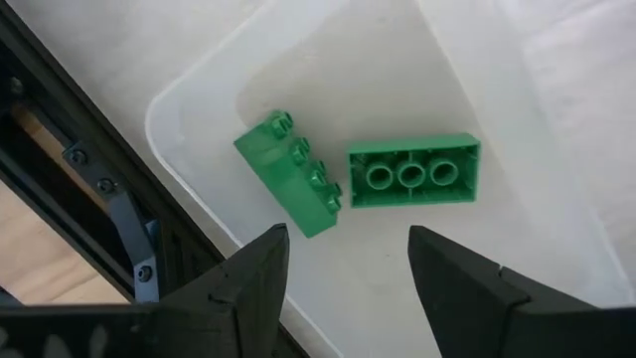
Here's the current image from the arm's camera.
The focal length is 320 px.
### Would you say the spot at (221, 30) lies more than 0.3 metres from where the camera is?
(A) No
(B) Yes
A

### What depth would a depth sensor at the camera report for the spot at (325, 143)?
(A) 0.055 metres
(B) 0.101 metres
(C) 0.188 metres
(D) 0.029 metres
C

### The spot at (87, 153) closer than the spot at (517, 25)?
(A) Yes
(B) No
B

